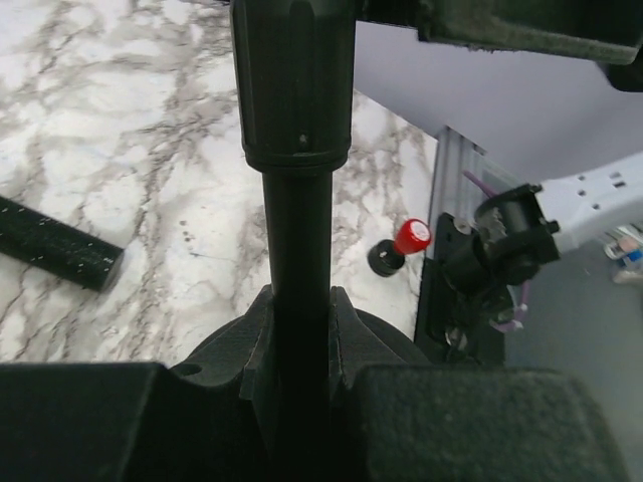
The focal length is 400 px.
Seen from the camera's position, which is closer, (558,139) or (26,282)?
(26,282)

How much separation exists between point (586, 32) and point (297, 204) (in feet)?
0.27

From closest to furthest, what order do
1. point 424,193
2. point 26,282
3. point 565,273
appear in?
point 26,282 → point 424,193 → point 565,273

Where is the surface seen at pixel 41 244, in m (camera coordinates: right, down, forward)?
(-0.209, -0.001, 0.288)

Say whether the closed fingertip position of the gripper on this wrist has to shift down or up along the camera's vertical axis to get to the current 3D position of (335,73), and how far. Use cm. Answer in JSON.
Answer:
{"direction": "up", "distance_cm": 5.2}

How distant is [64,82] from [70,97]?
0.82 inches

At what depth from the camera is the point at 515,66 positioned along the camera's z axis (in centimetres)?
57.9

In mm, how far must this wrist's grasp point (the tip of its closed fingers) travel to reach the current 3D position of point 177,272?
242

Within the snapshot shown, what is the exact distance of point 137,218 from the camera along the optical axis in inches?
14.31

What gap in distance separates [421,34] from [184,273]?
33.4cm

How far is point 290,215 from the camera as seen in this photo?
92 mm

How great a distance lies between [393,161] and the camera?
0.58 meters

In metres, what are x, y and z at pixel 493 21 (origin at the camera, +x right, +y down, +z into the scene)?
(0.028, -0.037, 0.065)

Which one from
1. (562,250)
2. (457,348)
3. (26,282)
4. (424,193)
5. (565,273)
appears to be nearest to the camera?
(26,282)

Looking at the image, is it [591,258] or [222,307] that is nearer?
[222,307]

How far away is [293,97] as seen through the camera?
0.251ft

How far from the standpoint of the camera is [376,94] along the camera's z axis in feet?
2.16

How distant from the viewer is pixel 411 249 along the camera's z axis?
0.42 m

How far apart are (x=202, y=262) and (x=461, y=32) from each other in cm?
34.1

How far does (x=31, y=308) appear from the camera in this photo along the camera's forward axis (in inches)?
11.49

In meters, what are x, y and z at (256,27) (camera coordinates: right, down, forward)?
(-0.012, -0.040, 0.071)

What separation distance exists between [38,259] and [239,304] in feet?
0.53

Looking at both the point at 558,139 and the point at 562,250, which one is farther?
the point at 558,139

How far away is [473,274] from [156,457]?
1.532 feet

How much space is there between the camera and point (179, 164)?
0.41 metres

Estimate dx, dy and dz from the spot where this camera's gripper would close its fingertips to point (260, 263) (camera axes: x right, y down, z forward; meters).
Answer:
(-0.058, -0.001, 0.249)

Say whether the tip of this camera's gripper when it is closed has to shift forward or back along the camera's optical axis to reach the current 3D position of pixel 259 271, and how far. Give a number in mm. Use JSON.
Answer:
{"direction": "forward", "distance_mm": 245}
